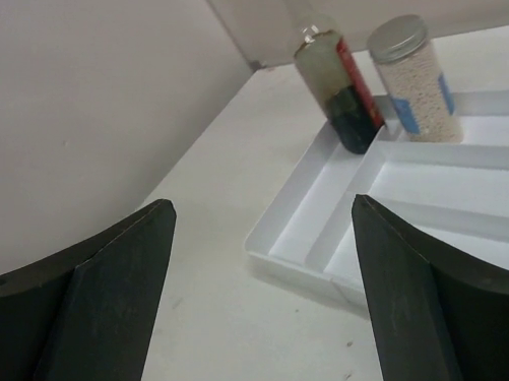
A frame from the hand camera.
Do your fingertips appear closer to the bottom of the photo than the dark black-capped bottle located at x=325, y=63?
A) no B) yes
B) yes
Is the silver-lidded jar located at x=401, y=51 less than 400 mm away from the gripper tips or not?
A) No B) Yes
B) Yes
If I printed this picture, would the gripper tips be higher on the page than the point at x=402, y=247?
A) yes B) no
A) yes
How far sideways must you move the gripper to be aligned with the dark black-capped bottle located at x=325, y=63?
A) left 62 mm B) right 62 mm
B) right 62 mm
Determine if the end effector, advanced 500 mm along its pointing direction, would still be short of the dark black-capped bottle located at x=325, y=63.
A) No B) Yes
A) No
